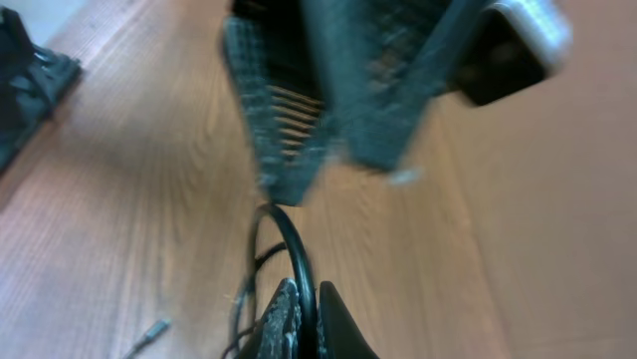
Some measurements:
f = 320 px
Tell me the distance from the viewpoint to the point at <417, 66>.
(a) 8.2 centimeters
(b) 4.1 centimeters
Answer:
(a)
Tell me how far into the scene the point at <535, 291> sits, measured from the camera.
(a) 51.9 centimeters
(b) 32.1 centimeters
Answer:
(a)
how much further back is the point at <197, 231> compared to the point at <290, 315>
(a) 35.3 centimeters
(b) 65.7 centimeters
Answer:
(a)
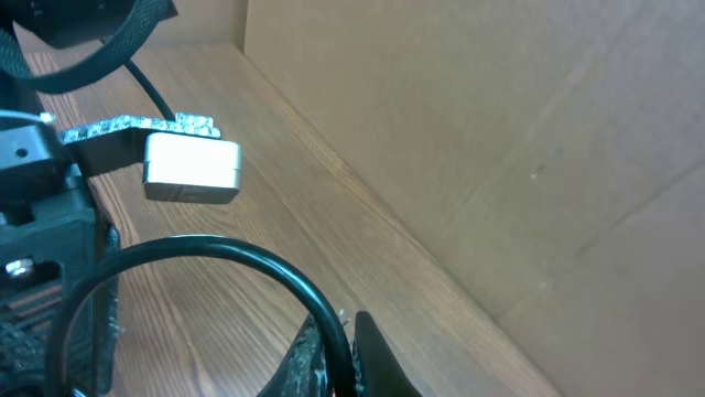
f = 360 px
Tell me the distance from the viewpoint to the point at <610, 71>.
(a) 16.6 centimeters
(b) 35.3 centimeters
Answer:
(b)
Tell me how far into the scene the point at <403, 180> sits, measured from the camera.
(a) 60.7 centimeters
(b) 37.3 centimeters
Answer:
(a)
how much further back is the point at <527, 136> compared to the point at <619, 63>
(a) 4.8 centimeters
(b) 8.7 centimeters
Answer:
(b)
